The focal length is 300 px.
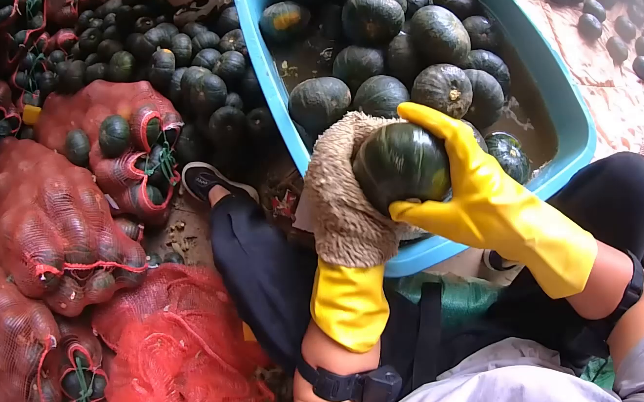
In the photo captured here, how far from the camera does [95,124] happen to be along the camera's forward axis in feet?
1.96

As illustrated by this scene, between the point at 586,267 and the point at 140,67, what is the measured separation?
0.99 meters

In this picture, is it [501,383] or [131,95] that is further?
[131,95]

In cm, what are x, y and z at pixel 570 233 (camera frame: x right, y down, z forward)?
(22.7, 3.5, 20.6)

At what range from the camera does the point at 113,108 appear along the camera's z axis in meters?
0.61

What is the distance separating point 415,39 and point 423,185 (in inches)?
9.06

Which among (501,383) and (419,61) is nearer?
(501,383)

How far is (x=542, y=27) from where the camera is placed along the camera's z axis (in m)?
0.60

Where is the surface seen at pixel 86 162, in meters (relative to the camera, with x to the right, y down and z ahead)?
(-0.610, -0.085, 0.590)

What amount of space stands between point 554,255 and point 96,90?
1020mm

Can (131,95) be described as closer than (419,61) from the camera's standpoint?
No

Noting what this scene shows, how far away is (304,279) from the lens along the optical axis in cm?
33.4

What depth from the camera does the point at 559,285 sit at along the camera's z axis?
0.21 m

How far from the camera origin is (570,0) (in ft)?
1.80

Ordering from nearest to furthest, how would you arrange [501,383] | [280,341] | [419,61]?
[501,383], [280,341], [419,61]

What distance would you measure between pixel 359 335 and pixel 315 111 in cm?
27.7

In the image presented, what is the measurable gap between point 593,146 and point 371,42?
0.38 meters

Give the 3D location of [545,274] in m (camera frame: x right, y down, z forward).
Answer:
(0.201, 0.072, 0.213)

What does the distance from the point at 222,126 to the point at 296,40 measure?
10.13 inches

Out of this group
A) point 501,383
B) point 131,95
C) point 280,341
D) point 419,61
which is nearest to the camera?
point 501,383

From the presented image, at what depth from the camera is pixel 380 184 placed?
0.841 ft

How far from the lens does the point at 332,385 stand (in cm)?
26.8

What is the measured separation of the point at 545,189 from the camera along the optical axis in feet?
1.07
